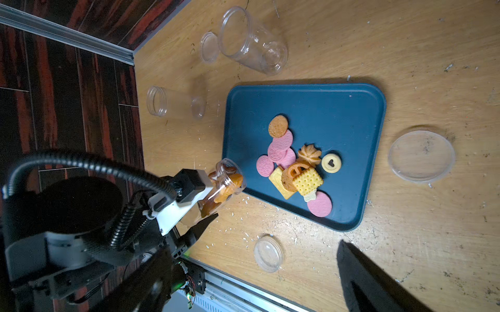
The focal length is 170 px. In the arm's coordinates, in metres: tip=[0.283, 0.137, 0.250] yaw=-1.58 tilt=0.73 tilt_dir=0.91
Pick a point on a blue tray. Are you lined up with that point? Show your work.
Blue tray: pixel (338, 113)
Spot straight below the gripper: (337, 181)
Offset right in the picture ~ -0.001 m
Offset up in the picture ~ 0.105 m
Picture right, in the arm's axes = (cos(yaw), sin(yaw)) = (cos(-1.58), sin(-1.58)) = (-0.009, -1.000)
Picture up, in the arm's axes = (-sin(yaw), cos(yaw)) = (1.000, -0.009)
Move = offset right * picture right + offset up * picture up = -0.001 * (-0.009, -1.000) + 0.105 * (1.000, -0.009) = (0.105, 0.000) m
Target = tip + move = (0.283, 0.137) + (0.105, 0.000) = (0.388, 0.137) m
Length of the move = sqrt(0.105**2 + 0.000**2) = 0.105 m
Lined up (within 0.02 m)? 0.105 >= 0.02, so no
